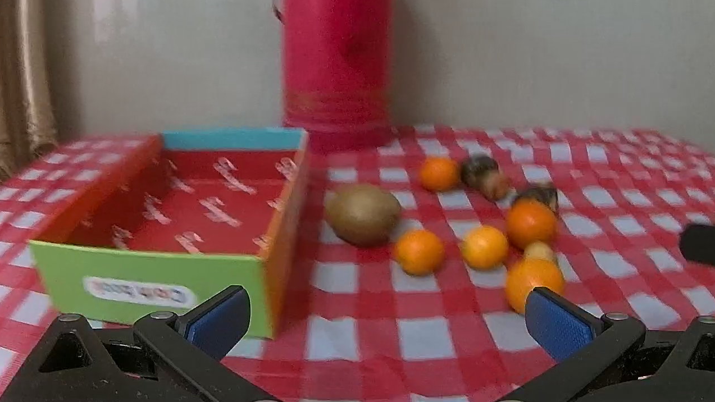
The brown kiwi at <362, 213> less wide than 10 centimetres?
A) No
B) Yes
B) Yes
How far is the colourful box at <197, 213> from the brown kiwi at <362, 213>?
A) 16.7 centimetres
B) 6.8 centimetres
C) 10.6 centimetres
A) 16.7 centimetres
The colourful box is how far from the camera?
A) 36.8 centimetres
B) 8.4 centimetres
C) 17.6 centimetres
A) 36.8 centimetres
